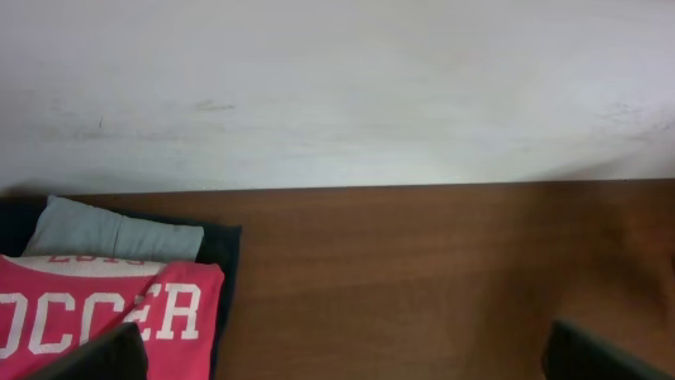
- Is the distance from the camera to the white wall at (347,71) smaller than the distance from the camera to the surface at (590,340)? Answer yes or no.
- No.
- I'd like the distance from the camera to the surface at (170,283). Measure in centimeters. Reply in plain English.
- The camera sees the surface at (170,283) at a depth of 38.5 cm.
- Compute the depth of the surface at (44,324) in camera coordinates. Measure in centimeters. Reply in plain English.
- The depth of the surface at (44,324) is 33.7 cm.
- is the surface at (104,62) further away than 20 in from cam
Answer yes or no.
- No.
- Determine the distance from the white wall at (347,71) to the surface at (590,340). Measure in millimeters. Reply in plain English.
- The Euclidean distance from the white wall at (347,71) to the surface at (590,340) measures 355 mm.
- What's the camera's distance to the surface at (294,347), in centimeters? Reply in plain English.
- Along the camera's viewing axis, the surface at (294,347) is 48.8 cm out.
